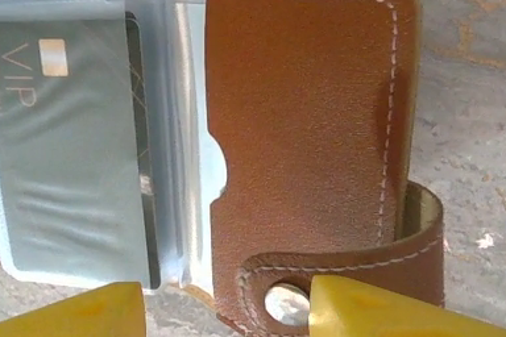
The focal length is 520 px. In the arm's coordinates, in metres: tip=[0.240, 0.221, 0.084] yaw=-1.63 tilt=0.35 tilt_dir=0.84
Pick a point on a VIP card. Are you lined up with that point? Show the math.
VIP card: at (63, 149)
Going straight down, the gripper lands at: (249, 256)
Error right in the image ≈ -0.068 m
Error up in the image ≈ 0.008 m
Image right, in the arm's axes = (cos(yaw), sin(yaw)) = (cos(-1.63), sin(-1.63)) = (-0.059, -0.998)
Image up, in the arm's axes = (-sin(yaw), cos(yaw)) = (0.998, -0.059)
Move = error right * image right + error up * image up = -0.068 * (-0.059, -0.998) + 0.008 * (0.998, -0.059) = (0.012, 0.067) m
Target = tip + move = (0.240, 0.221) + (0.012, 0.067) = (0.252, 0.288) m
Length of the move = sqrt(0.012^2 + 0.067^2) = 0.068 m
Lined up (within 0.02 m)? 0.068 >= 0.02, so no
